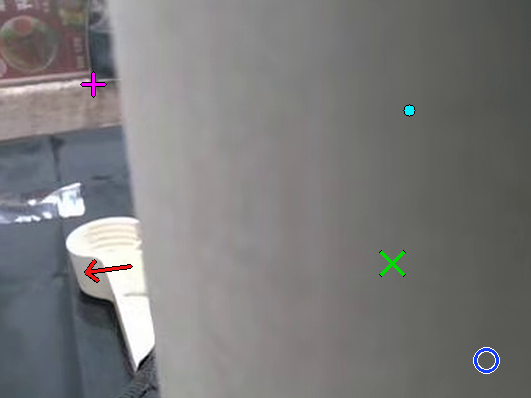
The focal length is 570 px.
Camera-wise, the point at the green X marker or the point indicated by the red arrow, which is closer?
point at the green X marker
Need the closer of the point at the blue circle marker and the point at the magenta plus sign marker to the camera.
point at the blue circle marker
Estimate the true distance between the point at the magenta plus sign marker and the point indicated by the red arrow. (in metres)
0.694
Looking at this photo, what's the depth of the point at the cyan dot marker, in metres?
0.046
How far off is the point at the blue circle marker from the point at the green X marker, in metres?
0.012
